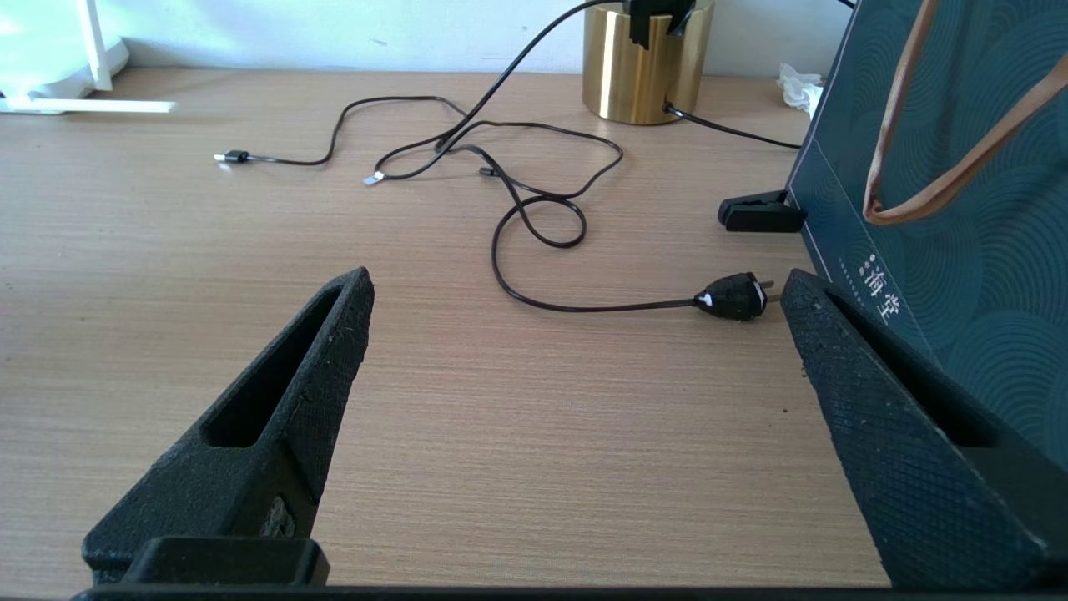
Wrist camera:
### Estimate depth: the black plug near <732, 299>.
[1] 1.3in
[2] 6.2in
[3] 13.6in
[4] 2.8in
[3]

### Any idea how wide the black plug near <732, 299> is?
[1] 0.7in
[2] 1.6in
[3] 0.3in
[2]

